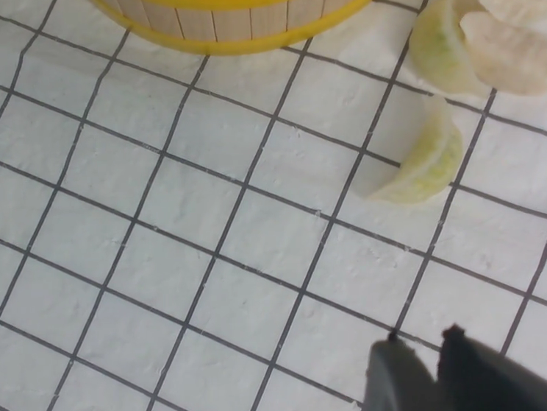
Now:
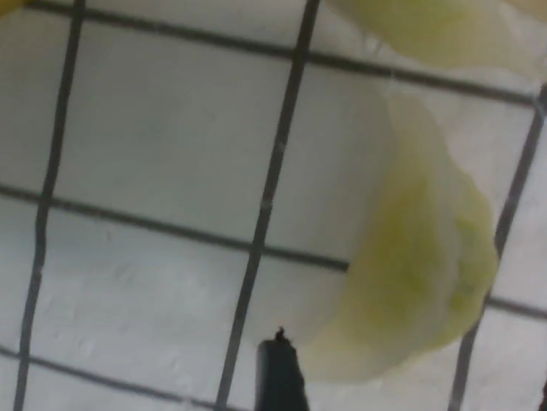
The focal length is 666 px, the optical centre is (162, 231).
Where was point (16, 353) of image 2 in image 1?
[241, 182]
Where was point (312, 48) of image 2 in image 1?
[396, 79]
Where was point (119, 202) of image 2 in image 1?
[305, 124]
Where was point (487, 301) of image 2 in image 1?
[457, 185]
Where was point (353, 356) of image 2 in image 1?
[398, 198]
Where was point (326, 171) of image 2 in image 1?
[396, 124]
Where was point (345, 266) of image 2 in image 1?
[399, 164]
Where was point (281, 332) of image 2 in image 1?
[367, 188]
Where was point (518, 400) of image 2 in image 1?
[468, 230]
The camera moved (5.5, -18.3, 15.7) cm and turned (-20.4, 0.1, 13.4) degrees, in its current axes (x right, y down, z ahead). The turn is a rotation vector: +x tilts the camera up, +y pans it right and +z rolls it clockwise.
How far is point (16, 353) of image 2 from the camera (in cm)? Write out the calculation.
Same point in image 1: (241, 182)
Lens distortion: small
Without the rotation = (241, 182) rotated by (20.4, -0.1, -13.4) degrees = (203, -91)
Parallax in y = -91 − 353 = -444 px
Pixels from centre = -91 − 231 = -322 px
Depth = (focal length × move down − pixels from centre × move ahead) / parallax = (666 × (-18.3) − (-322) × 15.7) / (-444) = (-12187.8 − (-5055.4)) / (-444) = -7132.4 / (-444) = 16.1 cm
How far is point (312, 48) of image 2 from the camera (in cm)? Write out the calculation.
Same point in image 1: (396, 79)
Lens distortion: small
Without the rotation = (396, 79) rotated by (20.4, -0.1, -13.4) degrees = (357, -268)
Parallax in y = -268 − 48 = -316 px
Pixels from centre = -268 − 231 = -499 px
Depth = (focal length × move down − pixels from centre × move ahead) / parallax = (666 × (-18.3) − (-499) × 15.7) / (-316) = (-12187.8 − (-7834.3)) / (-316) = -4353.5 / (-316) = 13.8 cm
